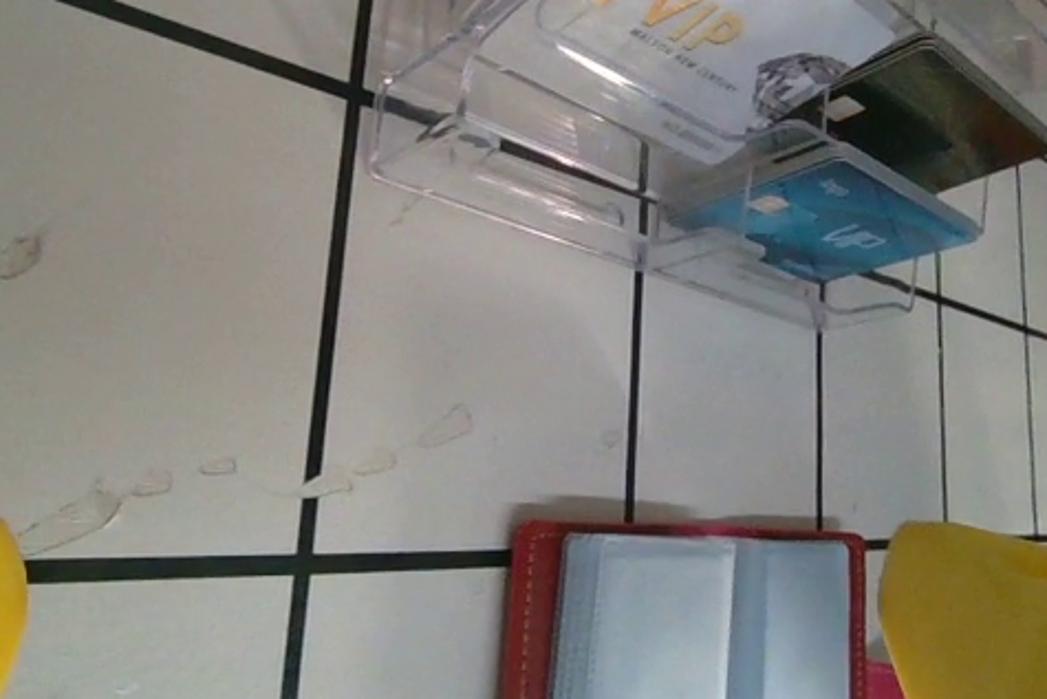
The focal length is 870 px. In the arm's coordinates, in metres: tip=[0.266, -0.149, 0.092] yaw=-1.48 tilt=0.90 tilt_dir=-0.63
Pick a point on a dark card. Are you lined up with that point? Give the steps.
Dark card: at (944, 109)
Going straight down, the gripper lands at: (151, 492)
Gap right in the picture: about 0.180 m
Gap up in the picture: about 0.092 m
Picture right, in the arm's axes = (cos(yaw), sin(yaw)) = (cos(-1.48), sin(-1.48)) = (0.091, -0.996)
Picture up, in the arm's axes = (-sin(yaw), cos(yaw)) = (0.996, 0.091)
Move = gap right * picture right + gap up * picture up = 0.180 * (0.091, -0.996) + 0.092 * (0.996, 0.091) = (0.108, -0.171) m
Target = tip + move = (0.266, -0.149) + (0.108, -0.171) = (0.374, -0.320) m
Distance to move = sqrt(0.108^2 + (-0.171)^2) = 0.202 m
Lined up (within 0.02 m)? 0.202 >= 0.02, so no
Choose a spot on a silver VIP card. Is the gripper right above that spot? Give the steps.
Silver VIP card: at (684, 20)
Going straight down, the gripper lands at: (151, 492)
Gap right in the picture: about 0.088 m
Gap up in the picture: about 0.096 m
Picture right, in the arm's axes = (cos(yaw), sin(yaw)) = (cos(-1.48), sin(-1.48)) = (0.091, -0.996)
Picture up, in the arm's axes = (-sin(yaw), cos(yaw)) = (0.996, 0.091)
Move = gap right * picture right + gap up * picture up = 0.088 * (0.091, -0.996) + 0.096 * (0.996, 0.091) = (0.104, -0.079) m
Target = tip + move = (0.266, -0.149) + (0.104, -0.079) = (0.370, -0.228) m
Distance to move = sqrt(0.104^2 + (-0.079)^2) = 0.131 m
Lined up (within 0.02 m)? 0.131 >= 0.02, so no
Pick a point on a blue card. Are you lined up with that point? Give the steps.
Blue card: at (838, 214)
Going straight down, the gripper lands at: (151, 492)
Gap right in the picture: about 0.179 m
Gap up in the picture: about 0.068 m
Picture right, in the arm's axes = (cos(yaw), sin(yaw)) = (cos(-1.48), sin(-1.48)) = (0.091, -0.996)
Picture up, in the arm's axes = (-sin(yaw), cos(yaw)) = (0.996, 0.091)
Move = gap right * picture right + gap up * picture up = 0.179 * (0.091, -0.996) + 0.068 * (0.996, 0.091) = (0.084, -0.172) m
Target = tip + move = (0.266, -0.149) + (0.084, -0.172) = (0.350, -0.321) m
Distance to move = sqrt(0.084^2 + (-0.172)^2) = 0.191 m
Lined up (within 0.02 m)? 0.191 >= 0.02, so no
